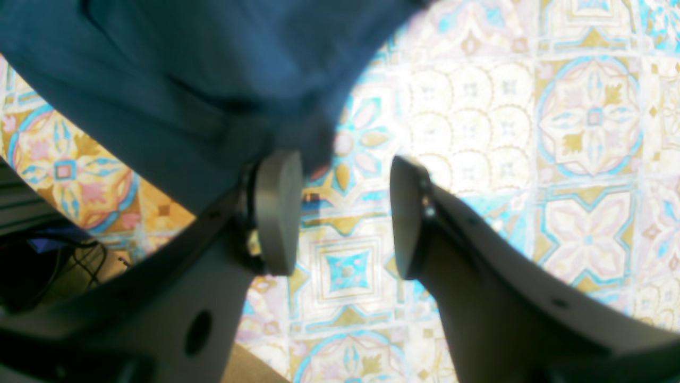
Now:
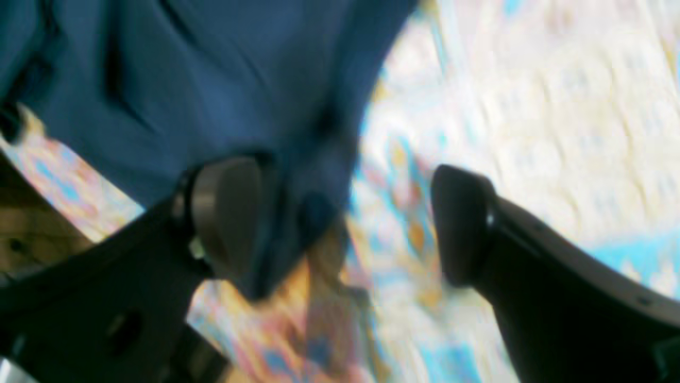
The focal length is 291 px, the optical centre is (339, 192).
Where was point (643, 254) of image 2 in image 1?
[483, 210]
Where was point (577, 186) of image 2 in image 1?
[457, 161]
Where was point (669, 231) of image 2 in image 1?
[499, 198]
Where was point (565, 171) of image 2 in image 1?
[452, 149]
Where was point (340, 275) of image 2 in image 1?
hidden
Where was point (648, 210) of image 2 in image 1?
[491, 183]
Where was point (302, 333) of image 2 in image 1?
hidden
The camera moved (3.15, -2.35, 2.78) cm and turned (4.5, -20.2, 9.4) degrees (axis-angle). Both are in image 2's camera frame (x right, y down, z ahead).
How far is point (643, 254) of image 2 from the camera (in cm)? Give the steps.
In image 1: (483, 210)
Lens distortion: small
Without the rotation = (483, 210) rotated by (-4.5, 20.2, -9.4) degrees = (651, 201)
Disparity in y = 201 - 254 = -53 px
Pixels from centre = 201 - 192 = 9 px
Depth = (focal length * move down - pixels from centre * move ahead) / disparity = (291 * (-2.35) - 9 * 2.78) / (-53) = (-683.85 - 25.02) / (-53) = -708.87 / (-53) = 13.4 cm
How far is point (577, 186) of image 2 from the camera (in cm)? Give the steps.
In image 1: (457, 161)
Lens distortion: small
Without the rotation = (457, 161) rotated by (-4.5, 20.2, -9.4) degrees = (594, 146)
Disparity in y = 146 - 186 = -40 px
Pixels from centre = 146 - 192 = -46 px
Depth = (focal length * move down - pixels from centre * move ahead) / disparity = (291 * (-2.35) - (-46) * 2.78) / (-40) = (-683.85 - (-127.88)) / (-40) = -555.97 / (-40) = 13.9 cm
